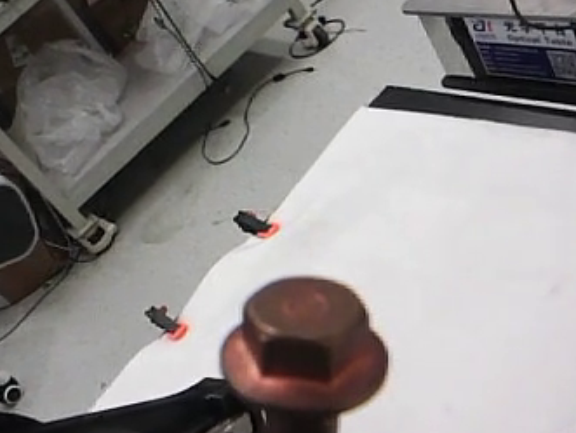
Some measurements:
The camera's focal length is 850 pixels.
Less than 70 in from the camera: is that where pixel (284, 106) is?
no

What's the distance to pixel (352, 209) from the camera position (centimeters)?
Pixel (352, 209) appears at a camera distance of 76.1 cm.

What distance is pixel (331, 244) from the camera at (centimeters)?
In camera coordinates, pixel (331, 244) has a depth of 74.0 cm.

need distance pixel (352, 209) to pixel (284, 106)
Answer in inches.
The 3D distance between pixel (352, 209) and pixel (284, 106) comes to 73.0 in.

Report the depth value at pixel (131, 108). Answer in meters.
The distance between the lens and pixel (131, 108) is 2.734 m.

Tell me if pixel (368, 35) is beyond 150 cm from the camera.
yes

